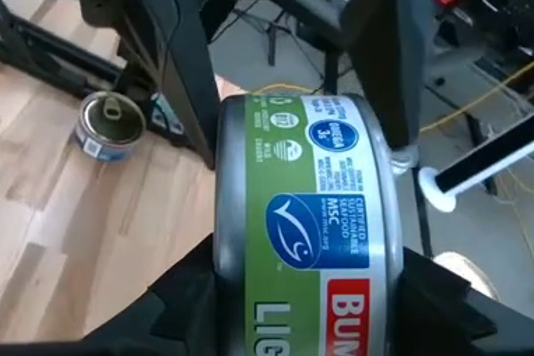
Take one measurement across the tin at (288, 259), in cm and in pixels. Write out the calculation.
Real size ≈ 3.5 cm
Opposite edges: (214, 259), (401, 259)
Size in pixels = 401 − 214 = 187 px
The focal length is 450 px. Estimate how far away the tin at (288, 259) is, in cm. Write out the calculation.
Depth = focal length × real size ÷ size in pixels = 450 × 3.5 ÷ 187 = 8.4 cm
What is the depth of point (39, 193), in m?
0.53
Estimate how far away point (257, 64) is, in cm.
240.8
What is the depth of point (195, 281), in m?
0.08
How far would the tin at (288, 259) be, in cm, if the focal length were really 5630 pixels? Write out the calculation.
Depth = focal length × real size ÷ size in pixels = 5630 × 3.5 ÷ 187 = 105.4 cm
